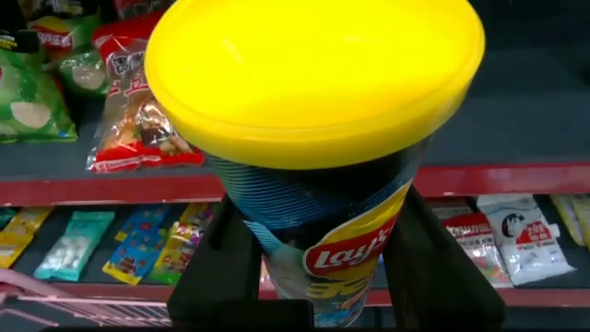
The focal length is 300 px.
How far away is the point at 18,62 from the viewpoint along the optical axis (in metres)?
0.472

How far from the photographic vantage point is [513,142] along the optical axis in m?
0.390

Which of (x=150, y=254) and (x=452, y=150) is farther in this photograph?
(x=150, y=254)

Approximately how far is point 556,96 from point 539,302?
0.478 m

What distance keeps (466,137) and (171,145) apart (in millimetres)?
400

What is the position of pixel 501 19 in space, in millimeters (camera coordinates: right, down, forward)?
(362, -273, 528)

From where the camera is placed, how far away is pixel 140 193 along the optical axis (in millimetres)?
429

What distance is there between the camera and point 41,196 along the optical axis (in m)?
0.458

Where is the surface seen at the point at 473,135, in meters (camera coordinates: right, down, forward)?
(0.237, -0.052, 0.403)

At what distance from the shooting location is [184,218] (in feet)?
2.755

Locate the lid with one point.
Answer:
(313, 75)

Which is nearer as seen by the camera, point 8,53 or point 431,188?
point 431,188

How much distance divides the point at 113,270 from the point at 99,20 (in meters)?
0.581

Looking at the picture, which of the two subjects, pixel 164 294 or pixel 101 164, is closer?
pixel 101 164

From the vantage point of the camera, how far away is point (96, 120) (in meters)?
0.547

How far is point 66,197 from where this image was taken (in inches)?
17.78

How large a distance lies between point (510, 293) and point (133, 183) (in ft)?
2.577

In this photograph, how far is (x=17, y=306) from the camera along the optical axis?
52.0 centimetres
